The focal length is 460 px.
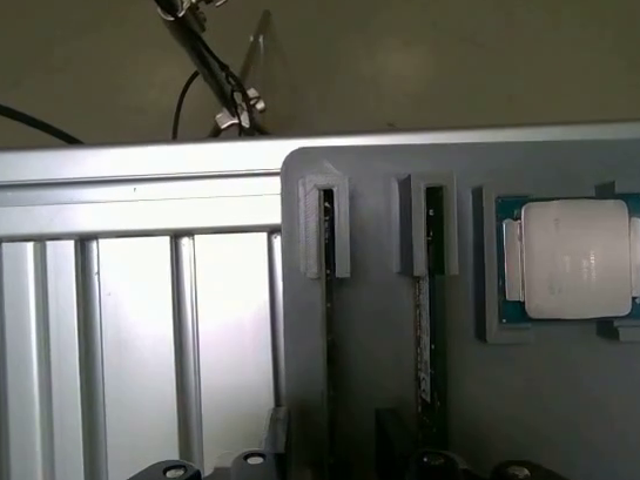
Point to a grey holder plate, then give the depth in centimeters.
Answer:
[580, 432], 17.9 centimeters

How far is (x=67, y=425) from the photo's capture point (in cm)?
18.2

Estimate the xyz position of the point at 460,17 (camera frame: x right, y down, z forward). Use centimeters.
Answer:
(32.1, -50.9, 107.5)

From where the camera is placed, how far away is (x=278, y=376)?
18.4cm

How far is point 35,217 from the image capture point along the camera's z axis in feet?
0.602

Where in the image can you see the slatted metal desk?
(100, 350)

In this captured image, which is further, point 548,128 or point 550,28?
point 550,28

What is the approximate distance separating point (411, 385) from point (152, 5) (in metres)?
1.141

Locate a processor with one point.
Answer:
(576,258)

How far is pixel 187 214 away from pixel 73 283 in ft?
0.181

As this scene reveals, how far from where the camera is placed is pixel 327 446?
168 mm

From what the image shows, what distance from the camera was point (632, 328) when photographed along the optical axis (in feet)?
0.555

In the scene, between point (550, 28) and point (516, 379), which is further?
point (550, 28)

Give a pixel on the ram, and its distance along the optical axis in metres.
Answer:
(426, 350), 0.168 metres

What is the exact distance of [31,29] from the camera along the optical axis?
1.042 m

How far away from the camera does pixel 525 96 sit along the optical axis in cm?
107.1

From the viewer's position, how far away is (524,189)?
17.6cm

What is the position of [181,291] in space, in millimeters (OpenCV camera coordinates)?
(-57, 21, 187)

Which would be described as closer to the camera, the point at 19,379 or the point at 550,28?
the point at 19,379

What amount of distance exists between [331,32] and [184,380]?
40.50 inches

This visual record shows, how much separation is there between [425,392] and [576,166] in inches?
4.05
